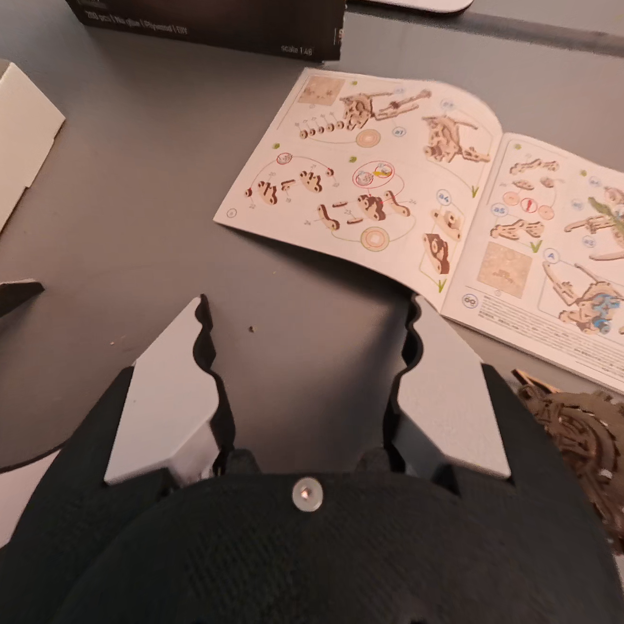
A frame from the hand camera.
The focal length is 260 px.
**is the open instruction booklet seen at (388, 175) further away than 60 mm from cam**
Yes.

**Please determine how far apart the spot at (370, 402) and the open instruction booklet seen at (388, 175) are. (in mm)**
128 mm.

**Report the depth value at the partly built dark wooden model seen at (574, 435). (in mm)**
92 mm.

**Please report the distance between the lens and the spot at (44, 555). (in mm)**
46 mm.

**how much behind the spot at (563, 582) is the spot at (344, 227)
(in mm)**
103 mm.

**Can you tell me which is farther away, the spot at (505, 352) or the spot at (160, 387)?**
The spot at (505, 352).

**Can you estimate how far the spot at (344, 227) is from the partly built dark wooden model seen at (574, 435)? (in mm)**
128 mm.

